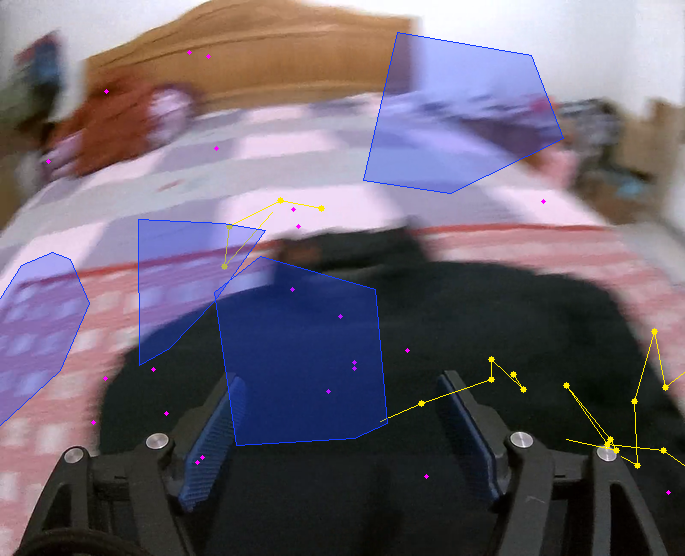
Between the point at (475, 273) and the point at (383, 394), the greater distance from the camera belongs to the point at (475, 273).
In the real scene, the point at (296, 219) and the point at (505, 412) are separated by thirty-five centimetres, point to point.
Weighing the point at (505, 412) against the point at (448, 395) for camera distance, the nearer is the point at (448, 395).
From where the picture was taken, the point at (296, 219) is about thirty-eight centimetres away.
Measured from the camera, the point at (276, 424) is sixteen centimetres away.
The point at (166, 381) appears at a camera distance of eighteen centimetres.
